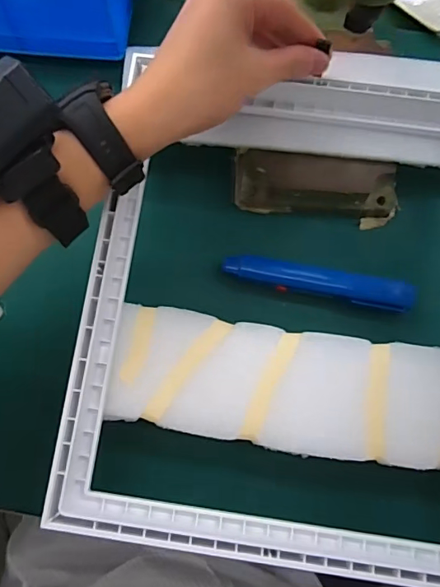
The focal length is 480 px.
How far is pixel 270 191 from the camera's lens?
380 millimetres

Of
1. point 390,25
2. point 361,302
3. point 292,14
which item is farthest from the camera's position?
point 390,25

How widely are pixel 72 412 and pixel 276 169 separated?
23.3cm

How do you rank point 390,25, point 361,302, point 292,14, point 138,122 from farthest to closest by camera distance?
point 390,25 > point 361,302 > point 292,14 > point 138,122

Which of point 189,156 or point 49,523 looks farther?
point 189,156

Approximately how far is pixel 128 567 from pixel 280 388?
0.924ft

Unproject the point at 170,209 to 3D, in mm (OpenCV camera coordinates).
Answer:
(-42, -67, 394)

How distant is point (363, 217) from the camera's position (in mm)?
397

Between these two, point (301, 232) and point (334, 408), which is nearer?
point (334, 408)

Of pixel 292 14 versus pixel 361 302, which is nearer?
pixel 292 14

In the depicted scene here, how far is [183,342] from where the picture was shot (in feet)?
1.108

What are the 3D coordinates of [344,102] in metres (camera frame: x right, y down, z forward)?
(0.089, -0.137, 0.358)

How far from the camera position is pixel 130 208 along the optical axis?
1.134 feet

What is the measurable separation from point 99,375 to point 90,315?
4.3 cm

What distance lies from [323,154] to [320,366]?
0.531 feet

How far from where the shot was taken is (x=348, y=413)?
32.6cm

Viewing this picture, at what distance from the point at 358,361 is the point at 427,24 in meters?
0.307

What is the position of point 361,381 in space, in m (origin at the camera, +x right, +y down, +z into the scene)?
(0.094, 0.060, 0.327)

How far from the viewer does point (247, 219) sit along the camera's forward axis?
400mm

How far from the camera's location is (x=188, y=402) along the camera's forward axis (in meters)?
0.328

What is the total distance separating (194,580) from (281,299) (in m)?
0.302

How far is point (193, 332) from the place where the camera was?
1.114ft

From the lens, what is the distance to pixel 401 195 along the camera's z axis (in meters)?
0.424
